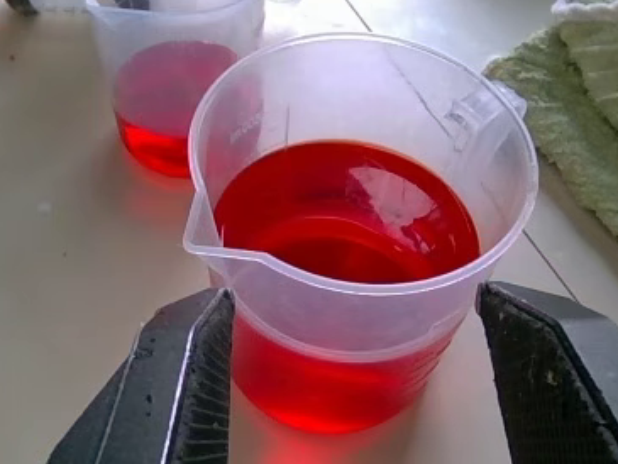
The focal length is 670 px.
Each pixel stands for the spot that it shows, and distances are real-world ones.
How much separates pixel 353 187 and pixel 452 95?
4.7cm

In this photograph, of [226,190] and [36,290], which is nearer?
[226,190]

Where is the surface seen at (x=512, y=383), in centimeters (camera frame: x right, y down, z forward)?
(2.7, 2.0, 9.0)

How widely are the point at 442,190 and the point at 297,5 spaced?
21.6 cm

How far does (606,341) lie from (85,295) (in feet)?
0.766

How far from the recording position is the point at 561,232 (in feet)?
1.021

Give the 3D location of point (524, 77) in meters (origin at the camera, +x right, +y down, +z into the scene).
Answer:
(0.105, -0.076, 0.339)

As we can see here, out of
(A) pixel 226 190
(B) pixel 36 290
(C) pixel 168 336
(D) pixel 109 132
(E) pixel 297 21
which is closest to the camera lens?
(C) pixel 168 336

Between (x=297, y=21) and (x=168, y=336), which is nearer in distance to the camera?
(x=168, y=336)

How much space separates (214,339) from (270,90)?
0.450 ft

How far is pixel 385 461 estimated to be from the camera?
24.2 centimetres

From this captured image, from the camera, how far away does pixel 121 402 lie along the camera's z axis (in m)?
0.068

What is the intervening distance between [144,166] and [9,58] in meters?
0.105

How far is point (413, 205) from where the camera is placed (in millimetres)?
233

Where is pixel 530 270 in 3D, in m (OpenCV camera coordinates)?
(0.096, 0.017, 0.296)

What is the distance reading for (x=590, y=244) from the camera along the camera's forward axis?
1.011 feet

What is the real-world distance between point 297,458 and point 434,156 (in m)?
0.116

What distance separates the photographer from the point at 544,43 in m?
0.346

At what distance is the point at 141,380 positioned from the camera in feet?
0.231

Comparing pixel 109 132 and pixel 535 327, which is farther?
pixel 109 132

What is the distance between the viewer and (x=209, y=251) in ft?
0.529

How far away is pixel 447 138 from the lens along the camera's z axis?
0.218 meters

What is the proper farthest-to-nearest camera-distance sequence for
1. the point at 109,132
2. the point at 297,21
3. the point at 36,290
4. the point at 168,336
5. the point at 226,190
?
the point at 297,21 > the point at 109,132 > the point at 36,290 > the point at 226,190 > the point at 168,336
